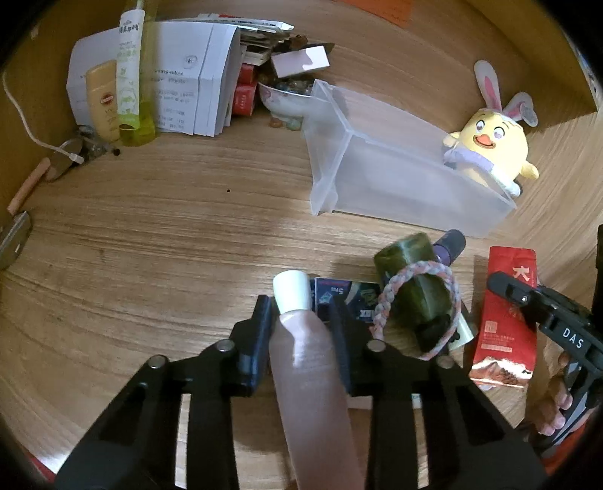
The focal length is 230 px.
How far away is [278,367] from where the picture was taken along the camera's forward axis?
0.305ft

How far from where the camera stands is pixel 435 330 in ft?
0.357

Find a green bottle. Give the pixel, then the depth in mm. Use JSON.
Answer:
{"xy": [415, 290], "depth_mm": 118}

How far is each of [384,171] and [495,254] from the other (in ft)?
0.431

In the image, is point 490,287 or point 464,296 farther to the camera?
point 464,296

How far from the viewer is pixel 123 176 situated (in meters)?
0.163

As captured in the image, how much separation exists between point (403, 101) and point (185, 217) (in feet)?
1.346

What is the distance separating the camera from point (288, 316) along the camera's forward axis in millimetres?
107

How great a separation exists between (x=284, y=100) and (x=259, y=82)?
45 mm

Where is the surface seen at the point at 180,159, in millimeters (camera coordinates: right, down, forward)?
(-119, -84, 195)

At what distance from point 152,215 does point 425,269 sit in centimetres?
18.7

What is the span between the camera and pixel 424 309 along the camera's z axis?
0.373 ft

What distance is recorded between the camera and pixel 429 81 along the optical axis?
0.986 ft

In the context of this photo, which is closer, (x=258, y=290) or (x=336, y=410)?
(x=336, y=410)

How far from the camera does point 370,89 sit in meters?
0.324

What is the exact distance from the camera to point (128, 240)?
0.129 m

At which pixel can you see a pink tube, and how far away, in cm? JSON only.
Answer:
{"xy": [309, 377], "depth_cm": 8.4}

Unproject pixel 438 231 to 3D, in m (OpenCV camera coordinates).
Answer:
(0.153, -0.014, 0.227)

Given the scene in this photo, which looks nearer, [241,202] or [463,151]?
[241,202]
